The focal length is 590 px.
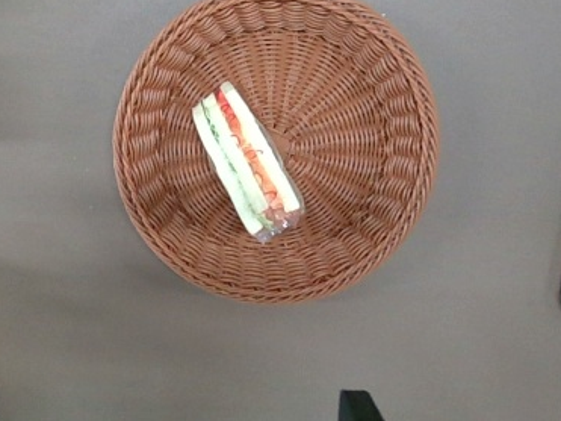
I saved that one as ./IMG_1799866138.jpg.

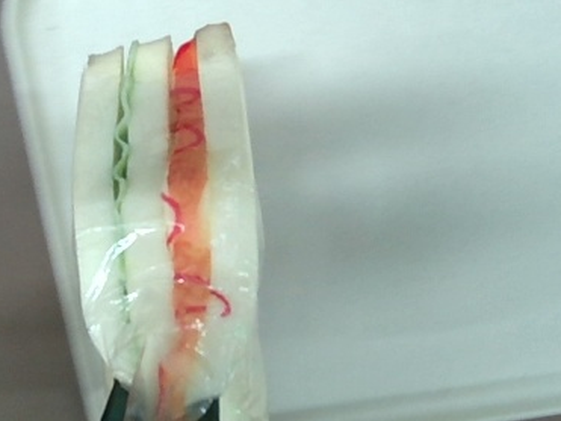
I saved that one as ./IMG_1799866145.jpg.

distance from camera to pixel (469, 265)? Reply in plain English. Depth: 312 millimetres.
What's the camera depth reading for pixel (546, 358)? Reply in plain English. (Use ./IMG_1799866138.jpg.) Looks like 665 millimetres.
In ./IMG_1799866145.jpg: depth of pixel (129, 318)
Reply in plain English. About 131 millimetres.
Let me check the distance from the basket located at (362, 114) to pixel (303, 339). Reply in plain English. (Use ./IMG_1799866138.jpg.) It's about 247 millimetres.
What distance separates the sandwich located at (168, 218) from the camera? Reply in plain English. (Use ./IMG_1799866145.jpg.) Looks like 136 millimetres.
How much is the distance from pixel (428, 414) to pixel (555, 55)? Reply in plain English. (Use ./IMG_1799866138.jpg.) Approximately 395 millimetres.
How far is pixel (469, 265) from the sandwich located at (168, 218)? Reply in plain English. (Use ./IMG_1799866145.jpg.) Roughly 216 millimetres.
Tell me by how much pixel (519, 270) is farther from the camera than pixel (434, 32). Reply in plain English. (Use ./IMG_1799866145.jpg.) Roughly 44 millimetres farther from the camera.
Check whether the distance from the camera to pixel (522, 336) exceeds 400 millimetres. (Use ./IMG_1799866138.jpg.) Yes.
